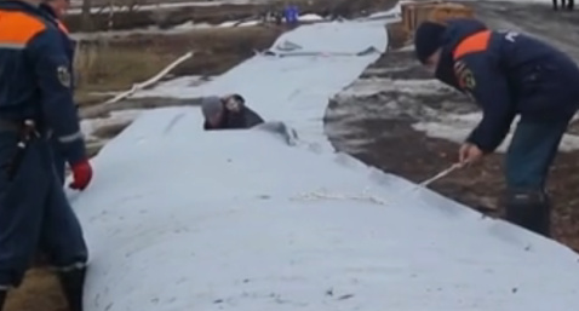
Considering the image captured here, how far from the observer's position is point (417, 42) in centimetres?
687

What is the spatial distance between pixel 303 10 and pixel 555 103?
40.5 metres

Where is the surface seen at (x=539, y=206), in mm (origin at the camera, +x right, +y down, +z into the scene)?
(1207, 246, 7187)

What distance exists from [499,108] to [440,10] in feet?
56.9

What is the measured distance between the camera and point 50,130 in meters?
5.74

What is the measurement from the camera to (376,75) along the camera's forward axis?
1986cm

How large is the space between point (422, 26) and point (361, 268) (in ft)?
7.39

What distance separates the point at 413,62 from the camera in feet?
72.5

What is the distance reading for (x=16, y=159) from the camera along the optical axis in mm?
5724

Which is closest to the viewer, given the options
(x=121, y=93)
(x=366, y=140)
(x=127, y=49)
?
(x=366, y=140)

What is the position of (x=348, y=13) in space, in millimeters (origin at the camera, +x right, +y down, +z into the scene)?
(1679, -4056, 42745)

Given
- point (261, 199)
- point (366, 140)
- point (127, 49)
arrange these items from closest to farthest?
point (261, 199), point (366, 140), point (127, 49)

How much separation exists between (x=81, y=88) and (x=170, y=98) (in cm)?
283

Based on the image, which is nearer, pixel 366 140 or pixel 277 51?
pixel 366 140

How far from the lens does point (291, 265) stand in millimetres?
5036

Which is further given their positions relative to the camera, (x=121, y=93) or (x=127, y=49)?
(x=127, y=49)

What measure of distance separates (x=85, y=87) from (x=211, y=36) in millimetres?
13973

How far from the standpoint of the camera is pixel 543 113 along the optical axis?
7.08 m

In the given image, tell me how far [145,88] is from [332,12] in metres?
23.3

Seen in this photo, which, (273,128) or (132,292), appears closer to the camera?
(132,292)

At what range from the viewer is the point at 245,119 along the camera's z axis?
10194 mm

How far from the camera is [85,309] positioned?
5.71 m

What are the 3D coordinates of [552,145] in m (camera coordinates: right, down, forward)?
(1.28, -0.05, 7.25)
